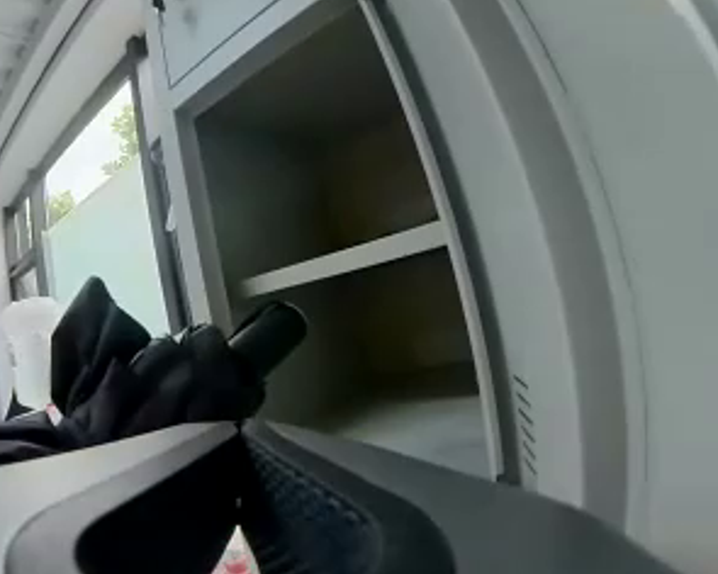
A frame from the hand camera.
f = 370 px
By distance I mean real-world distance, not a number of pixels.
Operator: How far is pixel (x=144, y=171) away from pixel (x=456, y=378)?
Robot: Approx. 1442 mm
Operator: Which is nearest the camera out of pixel (x=130, y=383) and pixel (x=210, y=15)?
Robot: Pixel (x=130, y=383)
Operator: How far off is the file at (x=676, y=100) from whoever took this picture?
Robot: Not in the image
Operator: Point to the umbrella, then give the depth in millimetres.
Robot: (x=154, y=378), 148 mm
